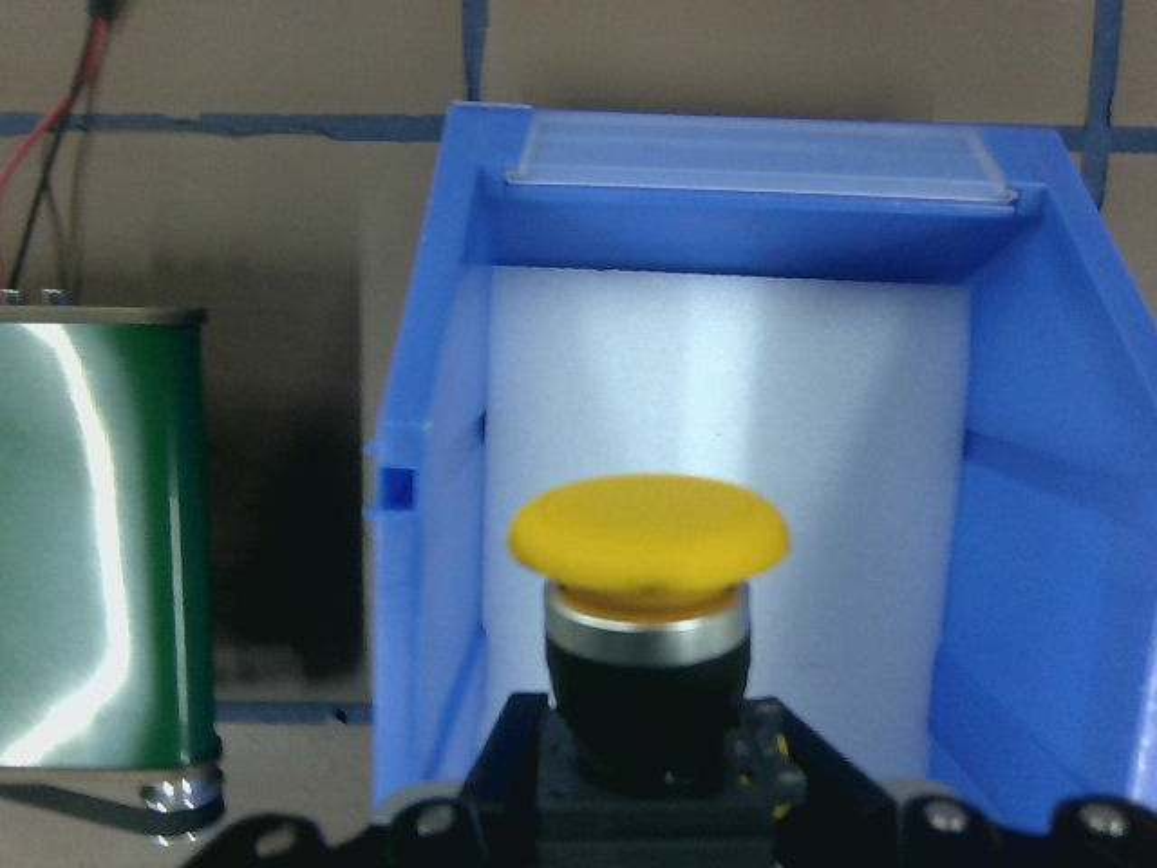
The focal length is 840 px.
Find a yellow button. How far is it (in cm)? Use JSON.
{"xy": [648, 541], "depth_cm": 12.5}
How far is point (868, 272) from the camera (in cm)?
29.4
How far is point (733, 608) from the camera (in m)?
0.125
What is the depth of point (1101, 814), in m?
0.105
